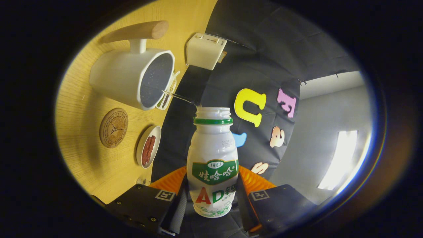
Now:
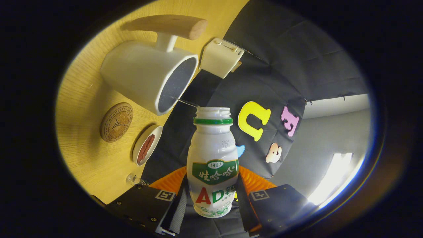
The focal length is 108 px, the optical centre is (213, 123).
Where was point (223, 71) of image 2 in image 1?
[210, 63]
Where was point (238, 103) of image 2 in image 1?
[232, 91]
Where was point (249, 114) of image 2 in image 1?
[245, 101]
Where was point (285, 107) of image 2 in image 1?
[280, 90]
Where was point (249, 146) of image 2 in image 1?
[250, 133]
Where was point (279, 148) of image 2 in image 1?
[282, 131]
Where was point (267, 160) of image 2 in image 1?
[271, 145]
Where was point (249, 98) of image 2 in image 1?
[242, 86]
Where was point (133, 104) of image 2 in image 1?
[126, 108]
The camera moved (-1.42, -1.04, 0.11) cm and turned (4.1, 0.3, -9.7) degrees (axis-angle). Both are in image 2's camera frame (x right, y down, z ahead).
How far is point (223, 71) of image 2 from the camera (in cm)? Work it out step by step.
In image 1: (210, 63)
Lens distortion: too large to triangulate
Depth by eye ≈ 46.3 cm
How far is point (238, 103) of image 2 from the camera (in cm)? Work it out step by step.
In image 1: (232, 91)
Lens distortion: too large to triangulate
Depth by eye ≈ 79.3 cm
